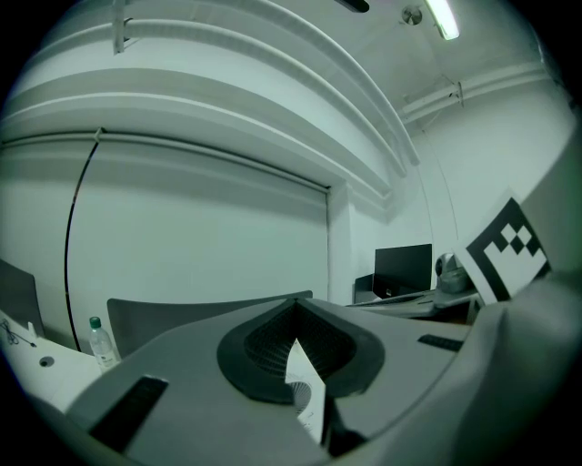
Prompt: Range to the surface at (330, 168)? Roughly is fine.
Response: Maybe 98 cm.

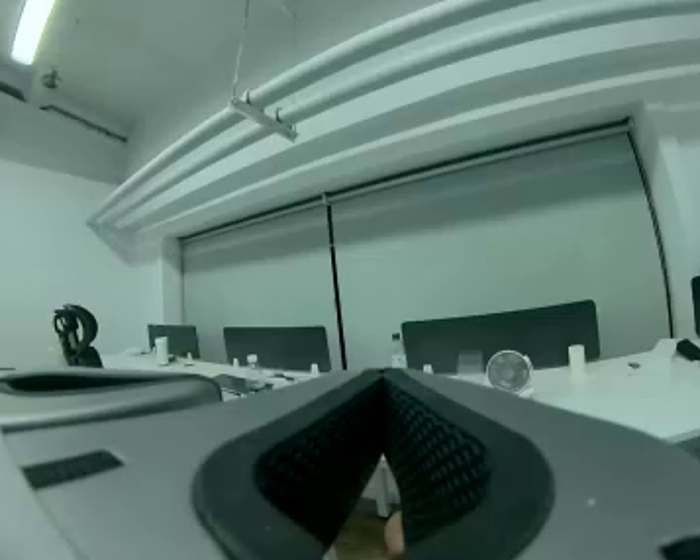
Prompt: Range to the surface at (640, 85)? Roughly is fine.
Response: Maybe 74 cm.

